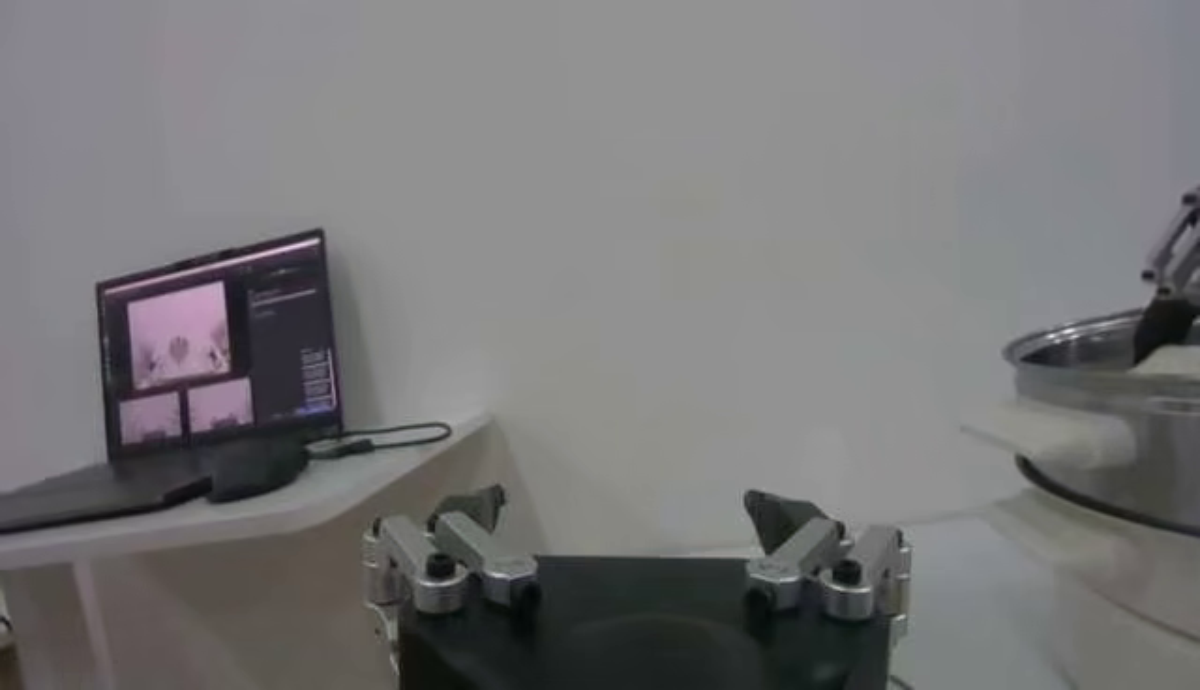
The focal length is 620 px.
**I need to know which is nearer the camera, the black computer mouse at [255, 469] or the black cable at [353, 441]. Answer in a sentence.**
The black computer mouse sits closer.

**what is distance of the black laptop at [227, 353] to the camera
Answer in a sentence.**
The black laptop at [227, 353] sits about 79.5cm away.

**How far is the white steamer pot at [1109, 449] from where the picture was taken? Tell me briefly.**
Depth: 29.9cm.

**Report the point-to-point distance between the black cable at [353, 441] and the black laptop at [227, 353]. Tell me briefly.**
Estimated: 30.0cm.

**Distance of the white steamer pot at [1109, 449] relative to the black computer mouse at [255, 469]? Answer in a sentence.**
I'd say 57.9cm.

